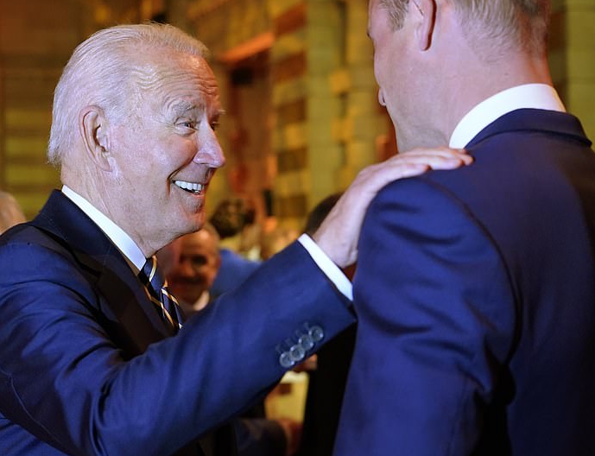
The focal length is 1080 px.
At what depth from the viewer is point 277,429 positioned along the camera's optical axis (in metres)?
3.54

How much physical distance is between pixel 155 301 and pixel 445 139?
0.73 m

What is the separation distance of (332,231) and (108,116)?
2.19ft

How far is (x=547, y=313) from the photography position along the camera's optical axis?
142cm

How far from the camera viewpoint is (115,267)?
6.54 feet

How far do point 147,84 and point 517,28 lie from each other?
81 centimetres

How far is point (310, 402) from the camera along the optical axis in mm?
4322

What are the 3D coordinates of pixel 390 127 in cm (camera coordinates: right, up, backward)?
(86, 93, -1003)

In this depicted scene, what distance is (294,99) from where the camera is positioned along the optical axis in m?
10.6

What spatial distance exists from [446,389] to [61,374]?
24.9 inches

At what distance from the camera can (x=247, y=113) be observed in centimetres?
1505

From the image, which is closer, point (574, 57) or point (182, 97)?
point (182, 97)

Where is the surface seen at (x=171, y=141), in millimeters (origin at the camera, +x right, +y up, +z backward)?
(-246, 170, -2118)

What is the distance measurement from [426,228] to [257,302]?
0.35 m

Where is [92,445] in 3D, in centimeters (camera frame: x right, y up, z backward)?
(-30, -32, -160)

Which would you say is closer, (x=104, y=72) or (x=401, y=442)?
(x=401, y=442)

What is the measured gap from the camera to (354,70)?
9721 millimetres

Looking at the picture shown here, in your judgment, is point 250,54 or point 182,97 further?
point 250,54

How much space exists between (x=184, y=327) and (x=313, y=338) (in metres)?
0.20

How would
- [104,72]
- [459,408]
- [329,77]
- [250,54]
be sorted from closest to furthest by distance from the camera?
[459,408] → [104,72] → [329,77] → [250,54]

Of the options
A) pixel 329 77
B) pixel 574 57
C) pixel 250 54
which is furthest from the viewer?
pixel 250 54

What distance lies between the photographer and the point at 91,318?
176 centimetres

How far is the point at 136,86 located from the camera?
6.84 feet
